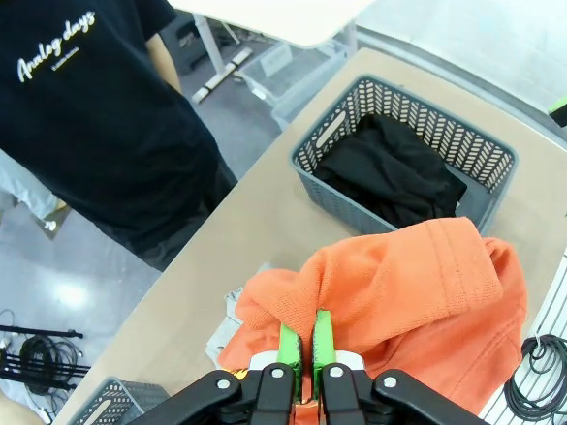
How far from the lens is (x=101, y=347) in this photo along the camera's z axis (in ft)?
5.017

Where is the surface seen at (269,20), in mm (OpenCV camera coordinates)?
(-41, -543, 894)

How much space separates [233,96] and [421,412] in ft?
6.885

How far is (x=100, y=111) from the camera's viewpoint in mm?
509

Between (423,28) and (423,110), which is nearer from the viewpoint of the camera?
(423,110)

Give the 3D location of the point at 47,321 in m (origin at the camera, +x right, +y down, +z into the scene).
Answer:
(-1.388, 0.632, 1.658)

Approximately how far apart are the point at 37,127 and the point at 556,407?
107.9cm

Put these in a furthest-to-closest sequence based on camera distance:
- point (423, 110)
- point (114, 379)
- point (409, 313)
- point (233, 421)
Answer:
1. point (423, 110)
2. point (114, 379)
3. point (409, 313)
4. point (233, 421)

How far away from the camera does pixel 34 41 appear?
0.367 metres

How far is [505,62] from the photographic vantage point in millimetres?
1406

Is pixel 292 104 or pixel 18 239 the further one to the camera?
pixel 18 239

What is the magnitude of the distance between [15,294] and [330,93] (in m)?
2.293

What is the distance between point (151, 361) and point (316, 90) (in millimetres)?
1501

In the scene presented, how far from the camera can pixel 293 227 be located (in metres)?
0.620

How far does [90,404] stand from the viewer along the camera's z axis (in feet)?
1.451

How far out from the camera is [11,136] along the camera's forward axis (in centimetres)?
42.2

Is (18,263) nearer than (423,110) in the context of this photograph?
No

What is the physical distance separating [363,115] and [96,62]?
488mm

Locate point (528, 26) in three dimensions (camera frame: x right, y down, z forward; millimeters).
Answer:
(1094, -845, 1139)

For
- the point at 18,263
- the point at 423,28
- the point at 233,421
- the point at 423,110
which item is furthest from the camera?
the point at 18,263

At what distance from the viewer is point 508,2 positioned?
1123 mm

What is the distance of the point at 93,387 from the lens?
575 millimetres

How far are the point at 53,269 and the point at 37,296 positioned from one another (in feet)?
0.720
